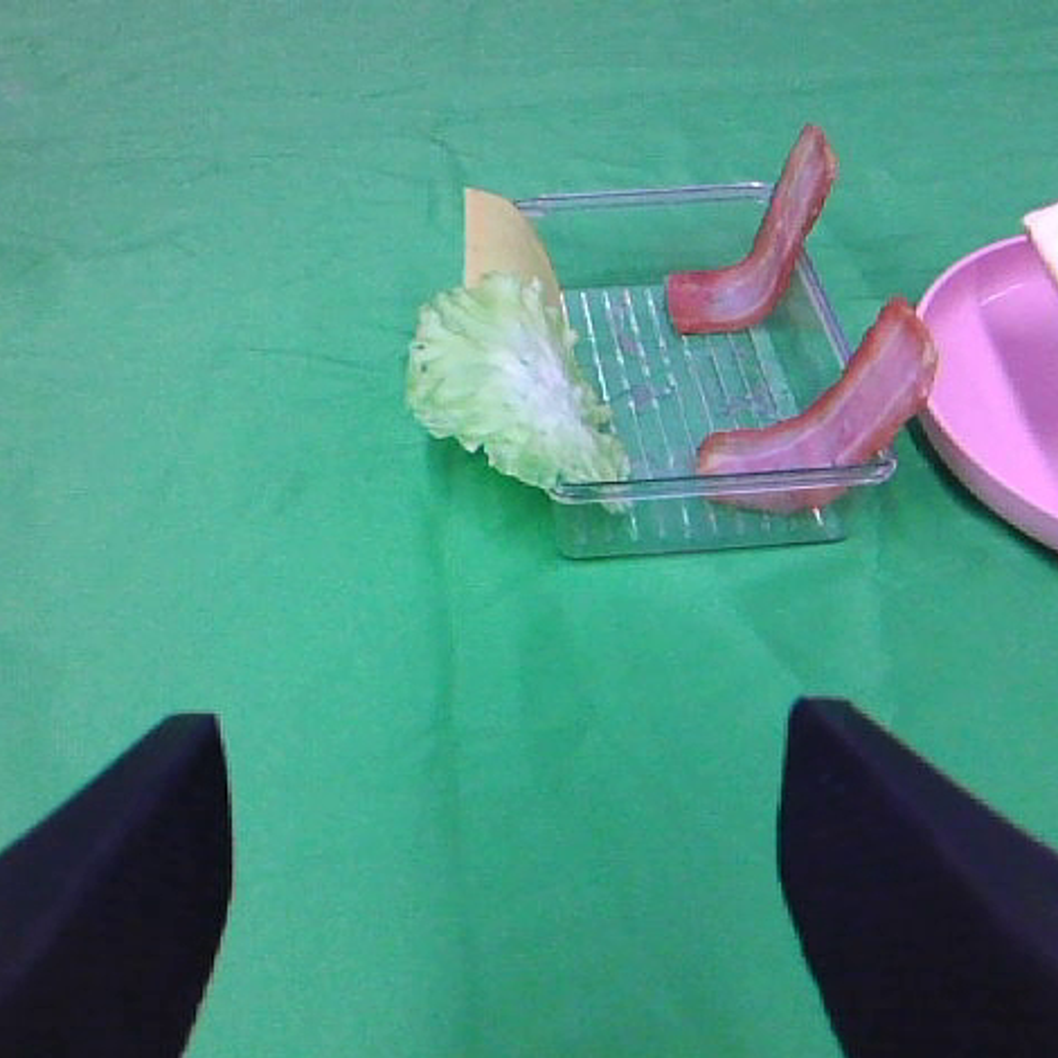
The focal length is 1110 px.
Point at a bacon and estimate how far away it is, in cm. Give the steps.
Pixel: (730, 298)
Edge pixels: (687, 331), (837, 163)
Size in pixels = √((837 − 687)² + (331 − 163)²) = 225 px
Actual size ≈ 10.2 cm
Depth = focal length × actual size ÷ size in pixels = 1110 × 10.2 ÷ 225 = 50.3 cm
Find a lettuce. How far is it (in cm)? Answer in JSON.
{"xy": [494, 377], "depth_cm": 43.8}
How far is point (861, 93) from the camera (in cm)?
69.1
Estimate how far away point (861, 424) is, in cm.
43.1
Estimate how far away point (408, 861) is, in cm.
36.7
